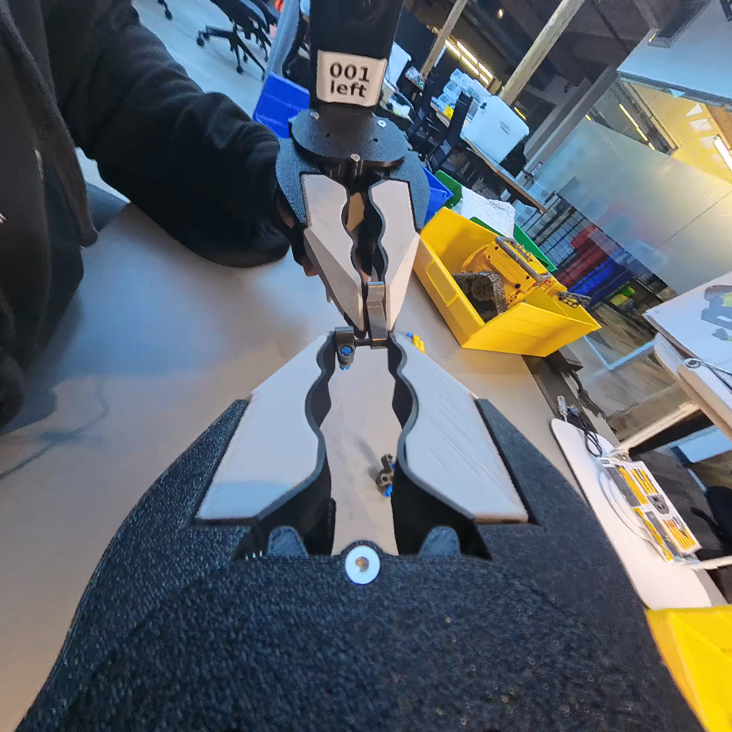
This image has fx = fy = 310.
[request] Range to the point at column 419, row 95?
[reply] Maybe 429.4 centimeters.
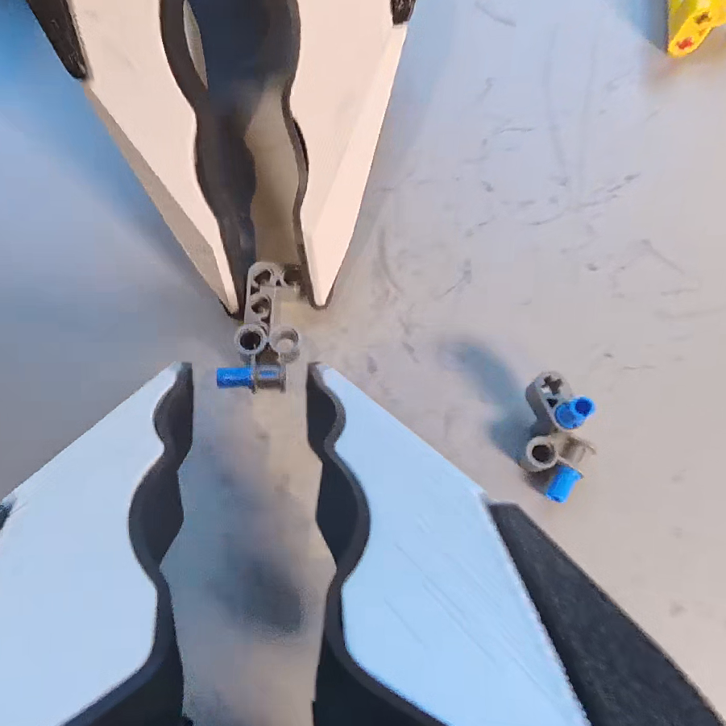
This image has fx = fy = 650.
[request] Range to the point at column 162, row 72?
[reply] Maybe 14.0 centimeters.
